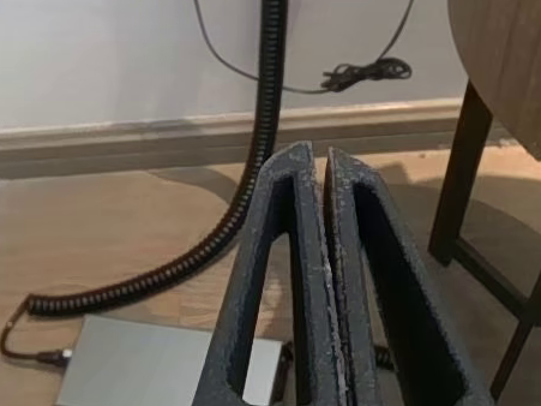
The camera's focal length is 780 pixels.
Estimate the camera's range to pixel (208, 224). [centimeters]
Close to 87.3 cm.
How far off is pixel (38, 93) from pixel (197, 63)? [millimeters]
Around 174 mm.
